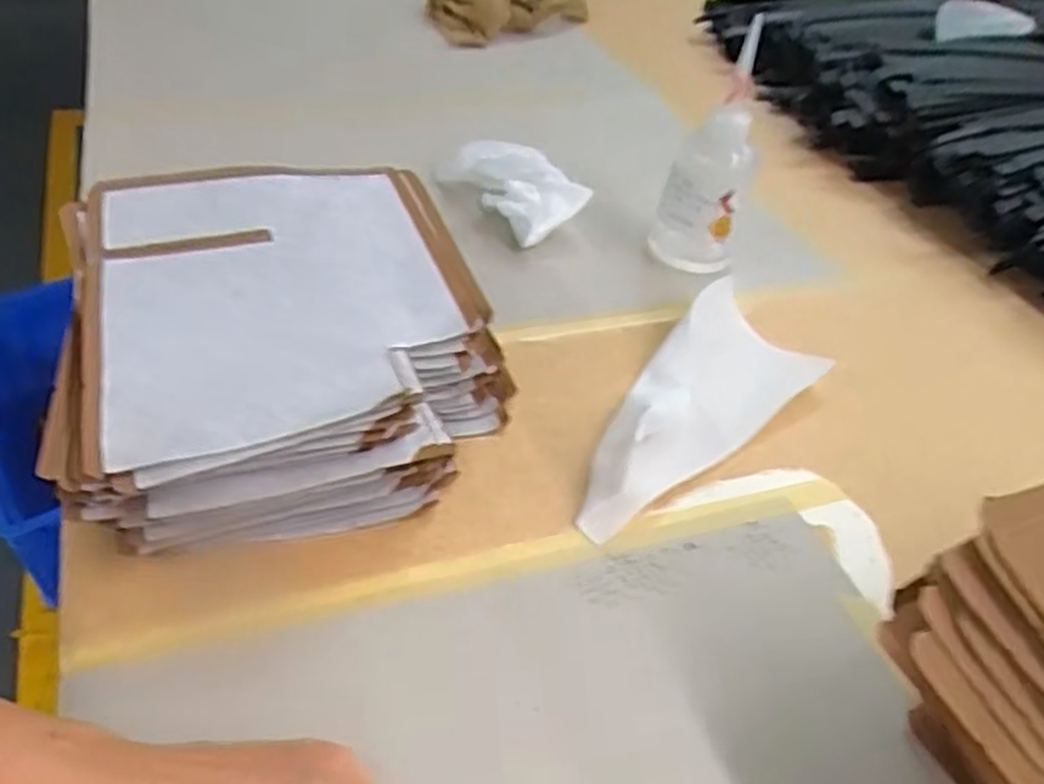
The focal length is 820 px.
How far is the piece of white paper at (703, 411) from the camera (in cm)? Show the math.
Edges: (579, 530), (769, 341)
Real size ≈ 15.8 cm
Apparent size = √((769 - 579)² + (530 - 341)²) = 268 px
Depth = focal length × real size / apparent size = 820 × 15.8 / 268 = 48.3 cm
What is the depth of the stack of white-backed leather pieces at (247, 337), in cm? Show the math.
Edges: (51, 392), (515, 389)
Real size ≈ 27.0 cm
Apparent size = √((515 - 51)² + (392 - 389)²) = 464 px
Depth = focal length × real size / apparent size = 820 × 27.0 / 464 = 47.7 cm
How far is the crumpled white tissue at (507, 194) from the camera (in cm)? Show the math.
Edges: (461, 146), (561, 225)
Real size ≈ 10.2 cm
Apparent size = √((561 - 461)² + (225 - 146)²) = 127 px
Depth = focal length × real size / apparent size = 820 × 10.2 / 127 = 65.9 cm
